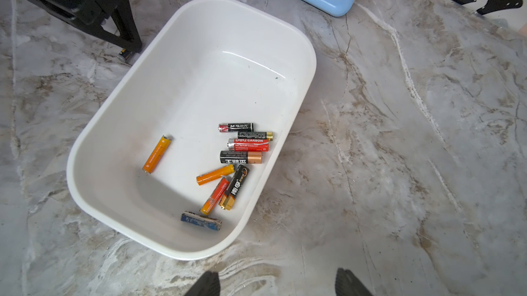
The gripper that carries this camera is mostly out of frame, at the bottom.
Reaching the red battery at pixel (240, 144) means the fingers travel 1.9 inches left, 0.2 inches up and 6.3 inches forward.
